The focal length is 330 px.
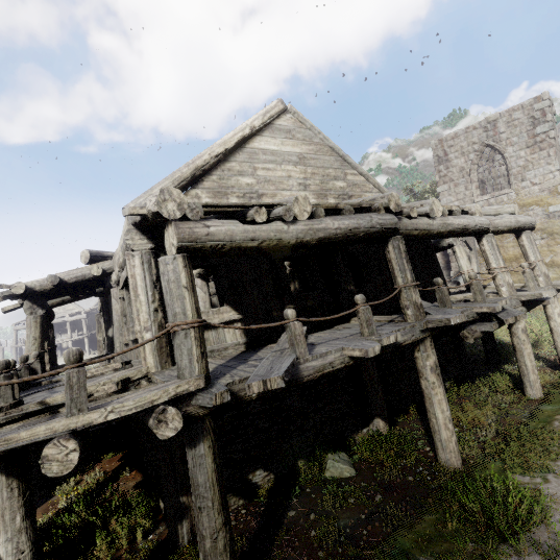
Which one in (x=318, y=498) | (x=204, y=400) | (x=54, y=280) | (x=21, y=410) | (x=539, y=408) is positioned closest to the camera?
(x=204, y=400)

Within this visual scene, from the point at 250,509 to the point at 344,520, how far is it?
181 centimetres

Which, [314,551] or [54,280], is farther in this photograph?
[54,280]

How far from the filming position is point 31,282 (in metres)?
9.37

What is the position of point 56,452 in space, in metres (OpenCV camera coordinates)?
(-2.04, 1.57, 3.03)

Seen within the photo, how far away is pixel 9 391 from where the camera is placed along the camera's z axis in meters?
5.04

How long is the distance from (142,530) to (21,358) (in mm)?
4625

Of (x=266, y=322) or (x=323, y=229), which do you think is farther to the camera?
(x=266, y=322)

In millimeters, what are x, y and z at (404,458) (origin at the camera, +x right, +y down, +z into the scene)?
(2650, 3816, 6883)

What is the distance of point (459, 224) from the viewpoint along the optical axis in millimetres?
8337

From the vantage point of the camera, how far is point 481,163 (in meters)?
24.5

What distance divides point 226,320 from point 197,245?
250cm

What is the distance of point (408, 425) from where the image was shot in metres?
8.35

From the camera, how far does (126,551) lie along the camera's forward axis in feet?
18.1

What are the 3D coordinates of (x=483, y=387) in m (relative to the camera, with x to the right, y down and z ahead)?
(6.29, 3.33, 10.00)

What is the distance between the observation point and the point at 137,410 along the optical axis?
11.8 ft

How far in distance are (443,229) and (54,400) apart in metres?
8.46

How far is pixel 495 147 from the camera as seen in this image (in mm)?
19093

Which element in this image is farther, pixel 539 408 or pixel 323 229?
pixel 539 408

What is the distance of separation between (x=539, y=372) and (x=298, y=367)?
10072 millimetres

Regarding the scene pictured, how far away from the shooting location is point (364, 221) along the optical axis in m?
6.41

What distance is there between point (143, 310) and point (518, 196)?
20691 millimetres

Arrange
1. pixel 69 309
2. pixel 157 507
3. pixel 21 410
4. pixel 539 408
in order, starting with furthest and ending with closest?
pixel 69 309
pixel 539 408
pixel 157 507
pixel 21 410
